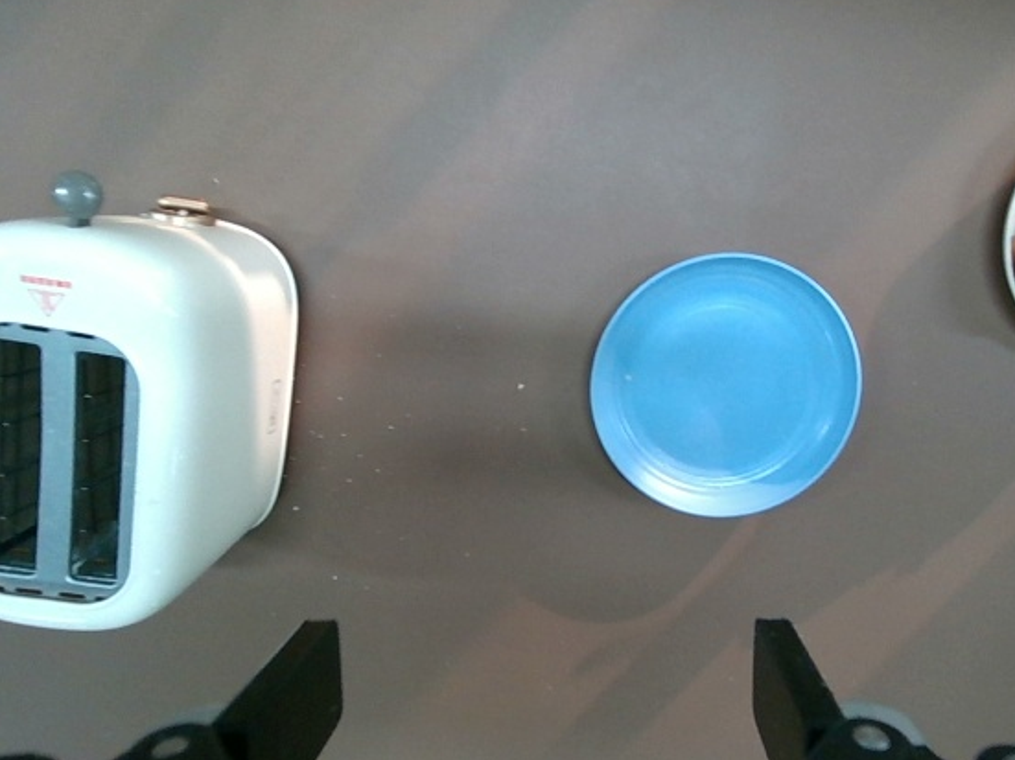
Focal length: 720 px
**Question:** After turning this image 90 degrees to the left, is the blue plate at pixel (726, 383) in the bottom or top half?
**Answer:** top

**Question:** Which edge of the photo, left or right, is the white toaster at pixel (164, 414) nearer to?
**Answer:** left

